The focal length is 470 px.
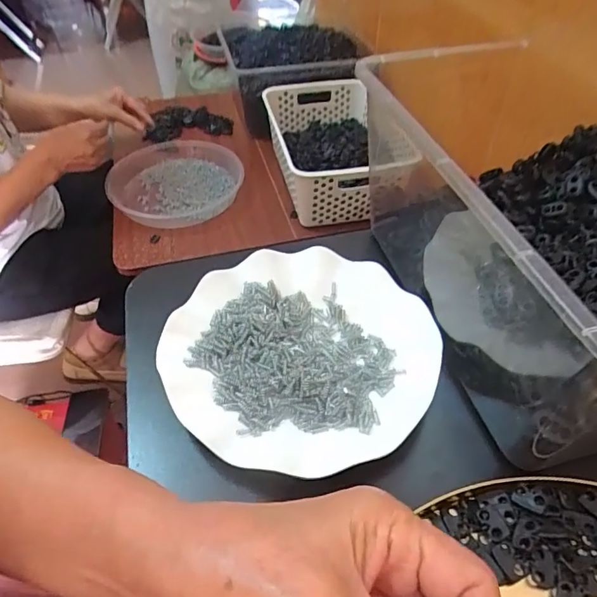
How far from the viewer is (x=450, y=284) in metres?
0.365

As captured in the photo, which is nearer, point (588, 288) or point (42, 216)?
point (588, 288)

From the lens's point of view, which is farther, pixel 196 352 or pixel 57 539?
pixel 196 352

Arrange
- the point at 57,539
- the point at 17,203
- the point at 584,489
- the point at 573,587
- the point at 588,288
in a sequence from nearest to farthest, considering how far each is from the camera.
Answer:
1. the point at 57,539
2. the point at 573,587
3. the point at 584,489
4. the point at 588,288
5. the point at 17,203

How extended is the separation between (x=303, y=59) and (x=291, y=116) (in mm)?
107

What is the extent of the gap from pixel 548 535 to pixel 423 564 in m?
0.129

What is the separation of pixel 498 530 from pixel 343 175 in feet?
1.796

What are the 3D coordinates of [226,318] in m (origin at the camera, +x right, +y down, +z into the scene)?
(-0.052, 0.015, 0.339)

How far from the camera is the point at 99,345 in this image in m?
1.065

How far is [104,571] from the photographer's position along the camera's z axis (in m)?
0.192

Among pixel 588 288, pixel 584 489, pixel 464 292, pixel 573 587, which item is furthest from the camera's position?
pixel 464 292

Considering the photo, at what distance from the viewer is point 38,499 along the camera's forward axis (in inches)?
8.68

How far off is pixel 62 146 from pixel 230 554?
80.9 centimetres

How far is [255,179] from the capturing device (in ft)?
3.076

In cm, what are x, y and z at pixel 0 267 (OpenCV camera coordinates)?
(-51.5, -5.3, 80.6)

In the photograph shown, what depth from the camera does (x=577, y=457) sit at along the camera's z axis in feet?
0.942

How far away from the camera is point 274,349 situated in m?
0.322

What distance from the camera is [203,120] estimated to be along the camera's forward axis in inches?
42.92

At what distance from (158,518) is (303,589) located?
6.8cm

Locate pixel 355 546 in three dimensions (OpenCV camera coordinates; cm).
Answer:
(2.0, 8.8, 16.5)

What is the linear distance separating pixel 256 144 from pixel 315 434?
2.679 ft

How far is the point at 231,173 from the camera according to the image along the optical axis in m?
0.872

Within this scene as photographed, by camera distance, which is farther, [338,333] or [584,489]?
[338,333]
